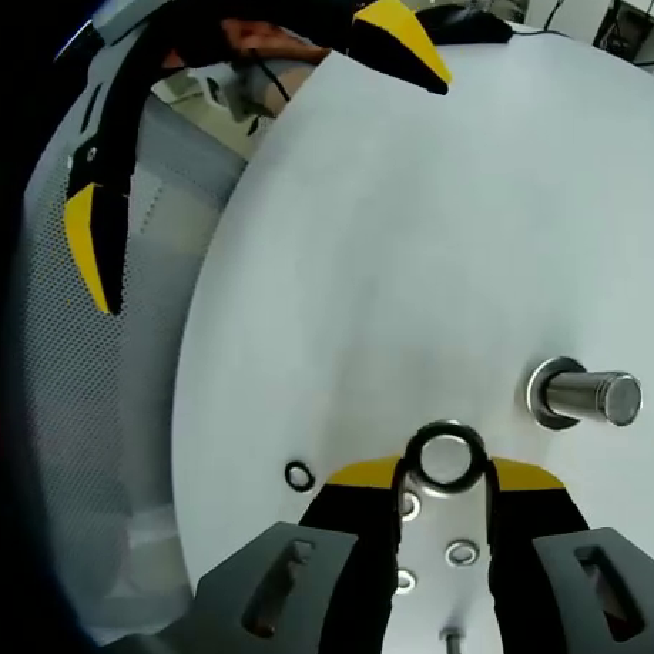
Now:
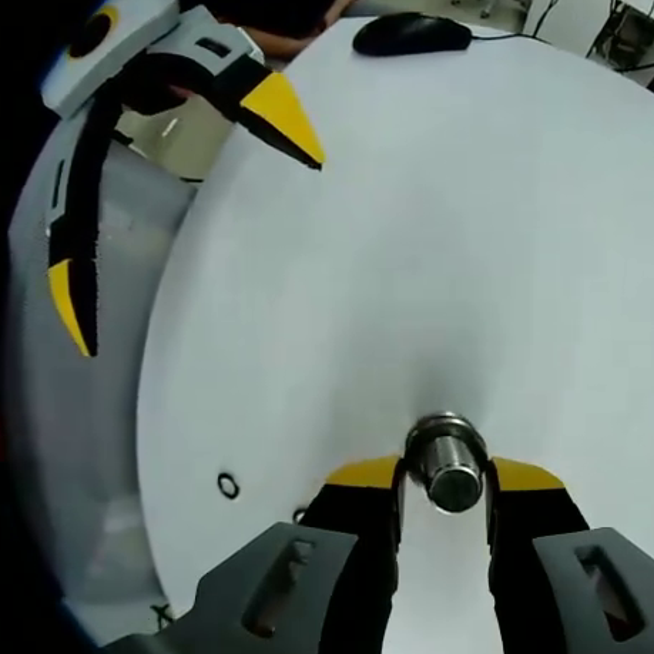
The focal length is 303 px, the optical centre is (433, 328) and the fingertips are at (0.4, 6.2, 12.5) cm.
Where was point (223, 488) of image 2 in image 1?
[291, 480]
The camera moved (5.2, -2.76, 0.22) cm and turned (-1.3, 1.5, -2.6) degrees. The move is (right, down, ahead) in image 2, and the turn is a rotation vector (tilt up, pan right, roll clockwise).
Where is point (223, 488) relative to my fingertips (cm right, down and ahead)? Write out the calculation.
Same point in image 1: (291, 480)
Lens distortion: too large to triangulate
Depth ≈ 14.2 cm
Right of the camera ≈ -13.8 cm
Down from the camera ≈ 10.5 cm
Offset = (right, down, depth) − fingertips = (-13.8, 10.5, 14.2) − (0.4, 6.2, 12.5) = (-14.2, 4.3, 1.7) cm
Between the fingers? no
